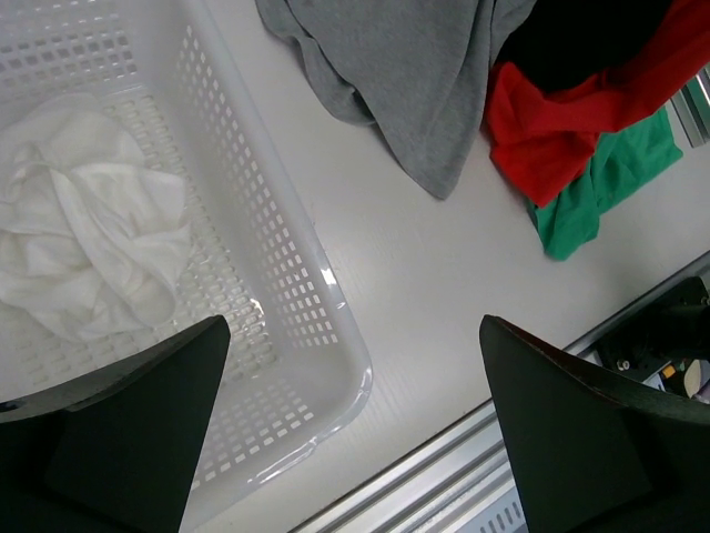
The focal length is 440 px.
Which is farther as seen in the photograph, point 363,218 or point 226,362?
point 363,218

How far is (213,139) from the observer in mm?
340

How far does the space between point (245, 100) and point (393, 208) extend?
0.192 m

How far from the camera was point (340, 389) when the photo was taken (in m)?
0.309

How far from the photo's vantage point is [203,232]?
376mm

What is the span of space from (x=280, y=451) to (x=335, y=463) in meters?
0.133

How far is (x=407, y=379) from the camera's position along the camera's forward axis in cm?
42.8

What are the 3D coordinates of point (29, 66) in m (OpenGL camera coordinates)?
(-0.236, 0.149, -0.309)

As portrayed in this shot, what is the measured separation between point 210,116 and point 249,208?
0.075 meters

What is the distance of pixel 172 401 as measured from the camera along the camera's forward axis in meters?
0.106

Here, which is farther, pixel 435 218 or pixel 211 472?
pixel 435 218

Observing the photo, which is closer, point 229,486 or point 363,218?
point 229,486

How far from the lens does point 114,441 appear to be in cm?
8.2

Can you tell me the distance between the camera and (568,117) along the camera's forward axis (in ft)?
1.434

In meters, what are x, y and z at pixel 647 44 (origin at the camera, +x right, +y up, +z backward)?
(0.279, 0.220, -0.415)

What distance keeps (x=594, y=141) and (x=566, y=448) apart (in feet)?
1.469

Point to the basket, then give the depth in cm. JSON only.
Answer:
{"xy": [255, 239], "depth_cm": 35.2}

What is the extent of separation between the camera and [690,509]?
59mm
